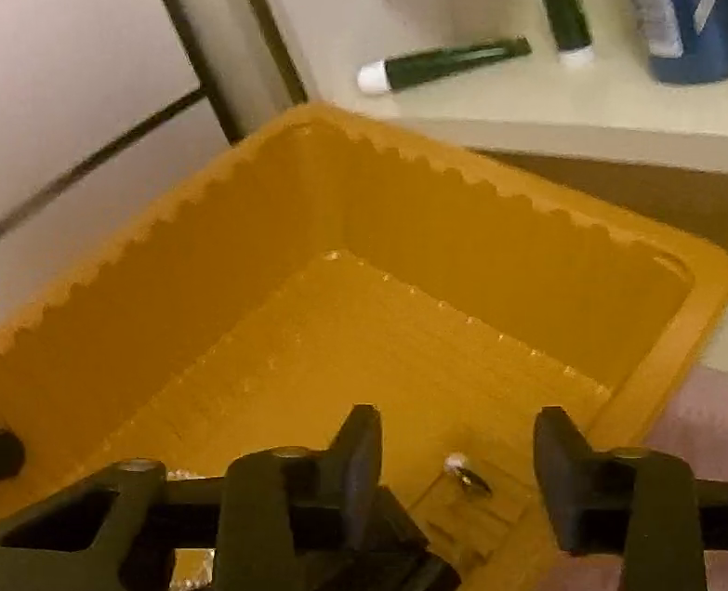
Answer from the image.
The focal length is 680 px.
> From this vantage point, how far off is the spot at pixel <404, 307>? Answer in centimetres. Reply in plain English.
30.7 cm or so.
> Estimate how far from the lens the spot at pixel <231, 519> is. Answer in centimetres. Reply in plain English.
I'd say 7.9 cm.
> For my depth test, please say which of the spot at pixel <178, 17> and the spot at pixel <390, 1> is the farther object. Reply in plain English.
The spot at pixel <178, 17>, I'd say.
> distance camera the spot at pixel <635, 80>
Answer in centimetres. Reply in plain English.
Close to 23.9 cm.
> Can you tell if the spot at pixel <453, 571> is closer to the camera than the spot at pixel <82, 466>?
Yes
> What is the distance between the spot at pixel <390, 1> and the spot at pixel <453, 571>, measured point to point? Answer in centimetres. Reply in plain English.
Close to 27.5 cm.
